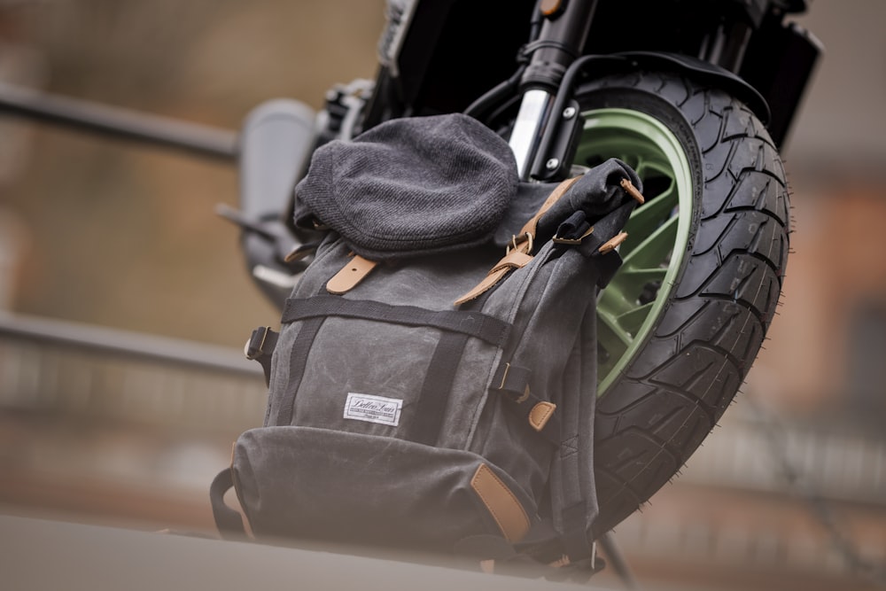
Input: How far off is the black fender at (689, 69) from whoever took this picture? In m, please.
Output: 2.02 m
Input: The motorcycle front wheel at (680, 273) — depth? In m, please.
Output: 1.92 m
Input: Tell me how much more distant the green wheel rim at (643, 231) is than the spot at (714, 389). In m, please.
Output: 0.29 m
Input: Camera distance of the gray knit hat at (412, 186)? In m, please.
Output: 1.91 m
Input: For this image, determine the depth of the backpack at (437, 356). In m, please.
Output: 1.75 m
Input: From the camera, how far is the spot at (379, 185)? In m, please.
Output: 1.91 m
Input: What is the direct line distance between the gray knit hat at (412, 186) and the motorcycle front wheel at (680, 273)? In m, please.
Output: 0.36 m
